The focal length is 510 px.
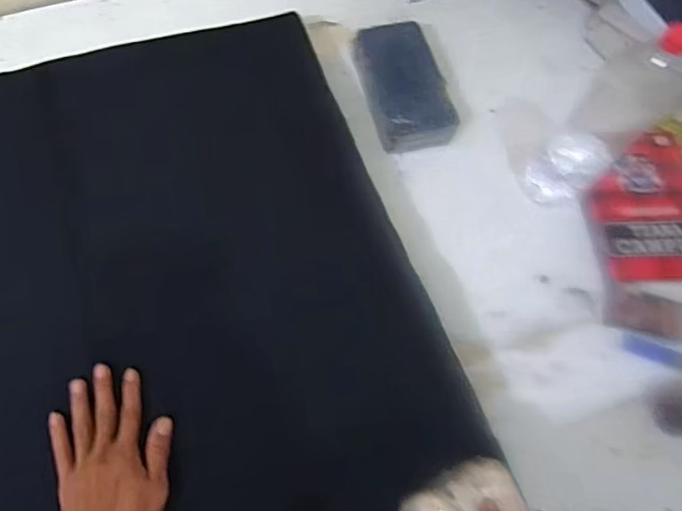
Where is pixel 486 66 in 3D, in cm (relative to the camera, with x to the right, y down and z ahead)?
(26.3, -34.9, 94.0)

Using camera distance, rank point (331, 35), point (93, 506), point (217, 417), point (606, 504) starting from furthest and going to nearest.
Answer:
point (331, 35)
point (606, 504)
point (217, 417)
point (93, 506)

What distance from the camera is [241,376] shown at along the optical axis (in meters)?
0.578

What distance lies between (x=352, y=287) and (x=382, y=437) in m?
0.162

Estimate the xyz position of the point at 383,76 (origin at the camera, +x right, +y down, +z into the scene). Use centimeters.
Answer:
(6.5, -28.9, 80.5)

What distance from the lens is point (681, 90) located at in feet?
2.858

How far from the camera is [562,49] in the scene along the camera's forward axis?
957 mm

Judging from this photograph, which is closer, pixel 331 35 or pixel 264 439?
pixel 264 439

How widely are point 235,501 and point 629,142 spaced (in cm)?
76.6

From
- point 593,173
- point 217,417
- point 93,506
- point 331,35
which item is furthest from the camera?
point 331,35

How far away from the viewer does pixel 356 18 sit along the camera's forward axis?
2.991ft

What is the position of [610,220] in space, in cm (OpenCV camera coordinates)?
(38.9, -5.4, 78.3)

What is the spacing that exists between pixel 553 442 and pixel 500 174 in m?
0.387

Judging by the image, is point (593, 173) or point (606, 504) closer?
point (606, 504)

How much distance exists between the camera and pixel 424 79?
2.596 ft

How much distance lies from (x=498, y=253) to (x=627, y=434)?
0.272 meters

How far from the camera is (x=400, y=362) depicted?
57.5 cm

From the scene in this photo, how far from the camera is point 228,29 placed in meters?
0.752

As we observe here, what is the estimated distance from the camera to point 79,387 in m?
0.563

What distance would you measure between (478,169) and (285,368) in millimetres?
456

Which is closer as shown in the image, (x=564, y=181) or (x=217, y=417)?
(x=217, y=417)

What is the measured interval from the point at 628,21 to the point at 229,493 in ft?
3.138

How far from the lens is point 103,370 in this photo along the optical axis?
573mm
